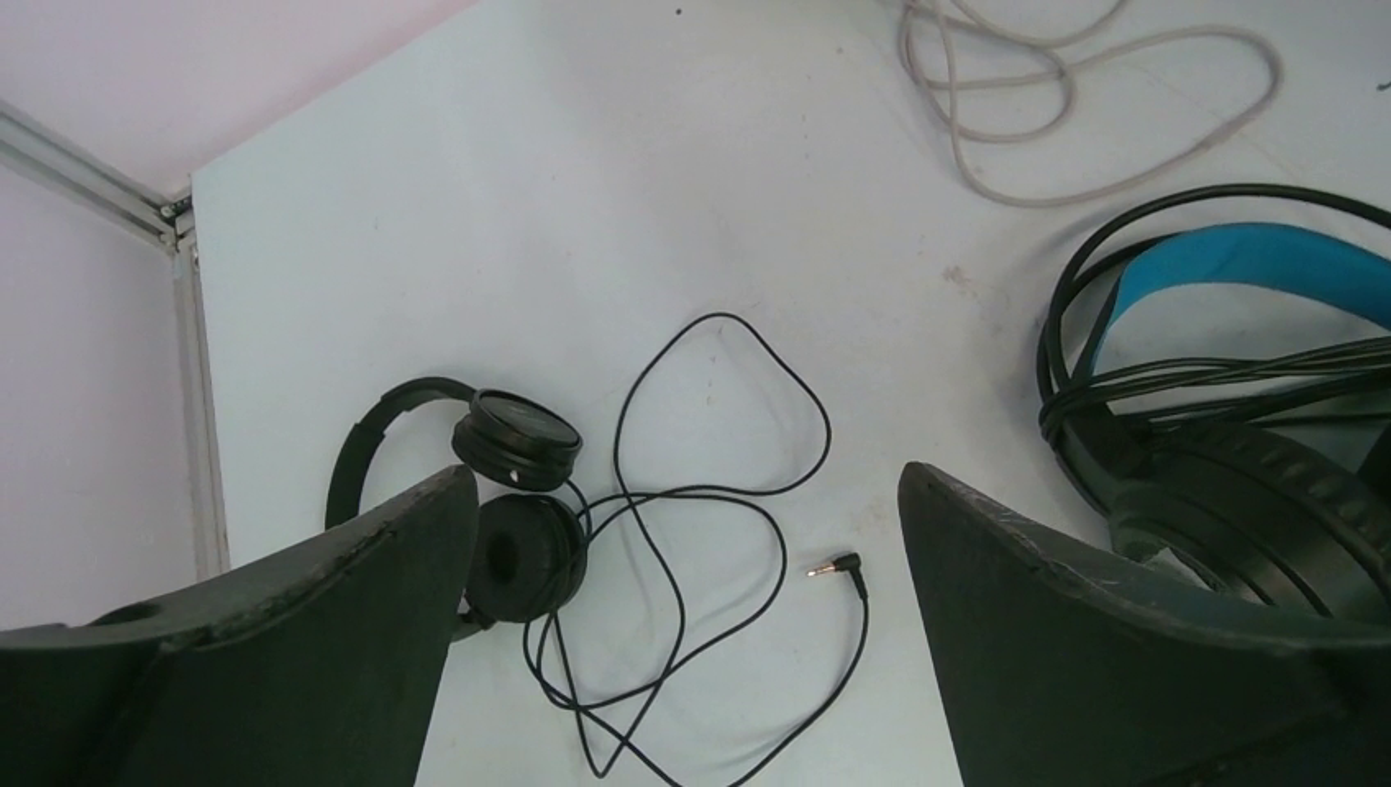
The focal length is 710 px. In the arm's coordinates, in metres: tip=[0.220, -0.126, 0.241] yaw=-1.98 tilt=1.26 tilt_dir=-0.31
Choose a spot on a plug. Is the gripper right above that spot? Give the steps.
Plug: at (837, 568)
Going straight down, the gripper lands at: (825, 587)
Error right in the image ≈ 0.007 m
Error up in the image ≈ 0.009 m
Image right, in the arm's axes = (cos(yaw), sin(yaw)) = (cos(-1.98), sin(-1.98)) = (-0.398, -0.917)
Image up, in the arm's axes = (-sin(yaw), cos(yaw)) = (0.917, -0.398)
Move = error right × image right + error up × image up = 0.007 × (-0.398, -0.917) + 0.009 × (0.917, -0.398) = (0.005, -0.010) m
Target = tip + move = (0.220, -0.126) + (0.005, -0.010) = (0.225, -0.136) m
Distance to move = √(0.005² + (-0.010)²) = 0.011 m
Lined up (within 0.02 m)? 0.011 < 0.02, so yes
